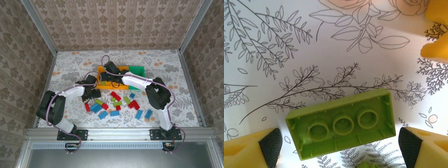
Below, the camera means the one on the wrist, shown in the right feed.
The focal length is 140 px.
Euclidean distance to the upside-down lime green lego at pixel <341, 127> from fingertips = 0.6 cm
